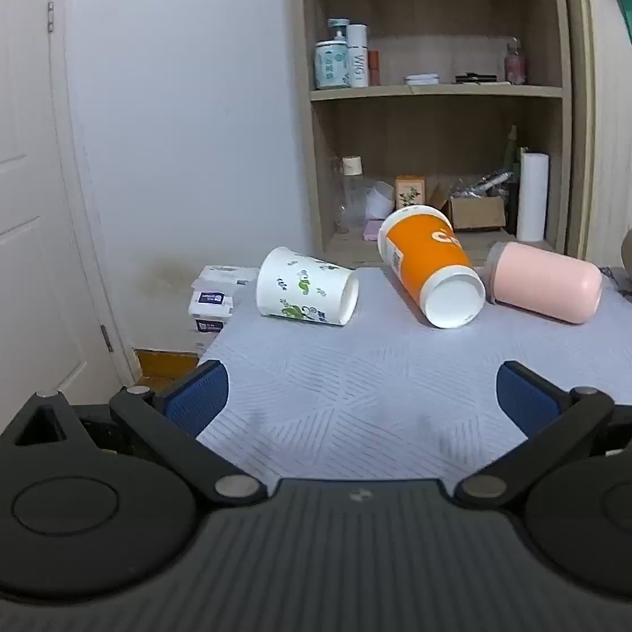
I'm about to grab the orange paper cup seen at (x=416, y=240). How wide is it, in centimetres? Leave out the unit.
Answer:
6.8
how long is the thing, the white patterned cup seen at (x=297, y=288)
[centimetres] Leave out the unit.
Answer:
9.8
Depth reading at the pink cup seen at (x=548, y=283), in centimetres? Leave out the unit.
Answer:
36.4
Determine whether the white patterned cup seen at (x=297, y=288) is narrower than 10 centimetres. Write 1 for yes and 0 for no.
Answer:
1
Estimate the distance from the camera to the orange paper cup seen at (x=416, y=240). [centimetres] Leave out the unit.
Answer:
41.2
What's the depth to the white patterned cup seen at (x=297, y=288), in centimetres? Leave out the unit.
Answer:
37.3
